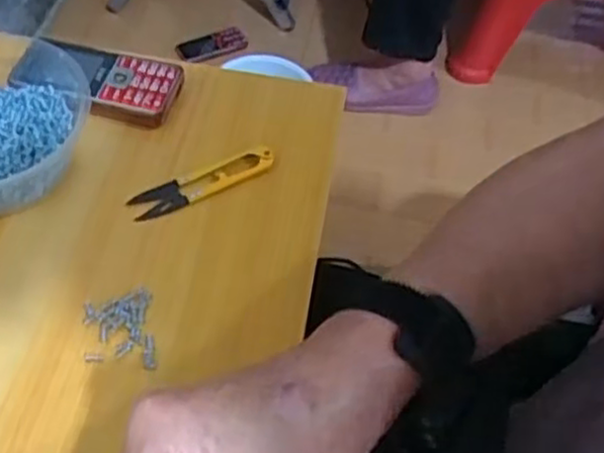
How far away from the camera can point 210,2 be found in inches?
57.18

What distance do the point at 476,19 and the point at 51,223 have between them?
1.000 meters

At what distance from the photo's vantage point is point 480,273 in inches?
13.11

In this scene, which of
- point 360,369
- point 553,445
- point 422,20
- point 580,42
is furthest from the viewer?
point 580,42

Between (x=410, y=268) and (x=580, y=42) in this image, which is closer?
(x=410, y=268)

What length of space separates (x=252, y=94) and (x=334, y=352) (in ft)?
1.014

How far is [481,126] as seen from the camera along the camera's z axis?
51.83 inches

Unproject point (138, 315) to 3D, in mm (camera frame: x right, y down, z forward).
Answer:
(-100, 54, 427)

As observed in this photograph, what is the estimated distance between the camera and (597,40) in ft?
4.796

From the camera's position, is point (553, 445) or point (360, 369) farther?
point (553, 445)

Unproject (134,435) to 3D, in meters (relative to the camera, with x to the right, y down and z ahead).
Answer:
(-0.062, 0.076, 0.259)

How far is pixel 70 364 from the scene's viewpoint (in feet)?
1.325

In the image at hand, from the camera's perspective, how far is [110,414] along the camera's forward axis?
0.390 m

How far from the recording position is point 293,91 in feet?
1.857

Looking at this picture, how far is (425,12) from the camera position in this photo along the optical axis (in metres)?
1.237

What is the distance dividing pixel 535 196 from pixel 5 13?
1083mm

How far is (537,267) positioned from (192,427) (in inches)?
7.02

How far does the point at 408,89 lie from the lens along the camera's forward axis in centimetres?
126.9

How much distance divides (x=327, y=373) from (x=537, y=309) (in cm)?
11.8

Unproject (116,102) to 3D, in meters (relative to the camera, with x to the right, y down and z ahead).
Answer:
(-0.140, -0.093, 0.517)

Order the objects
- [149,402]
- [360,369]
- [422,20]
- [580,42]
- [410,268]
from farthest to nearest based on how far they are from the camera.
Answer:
[580,42], [422,20], [410,268], [360,369], [149,402]

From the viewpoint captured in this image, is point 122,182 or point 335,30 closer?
point 122,182

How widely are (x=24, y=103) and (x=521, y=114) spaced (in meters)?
1.049
